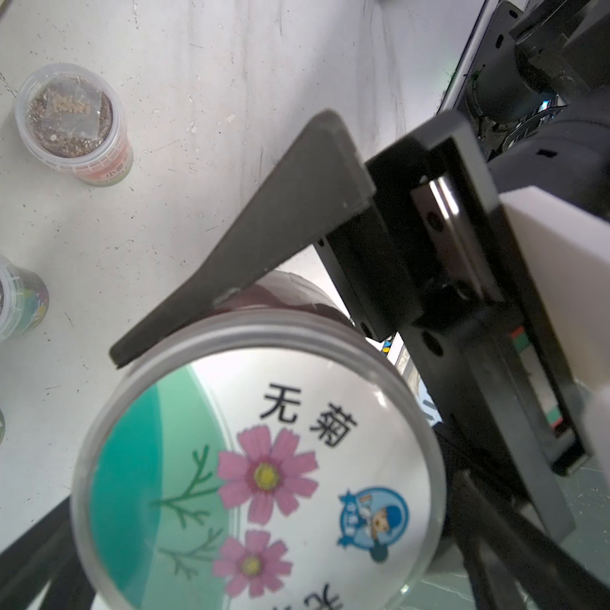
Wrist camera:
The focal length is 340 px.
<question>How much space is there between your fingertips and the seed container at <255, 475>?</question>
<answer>Approximately 0.027m.</answer>
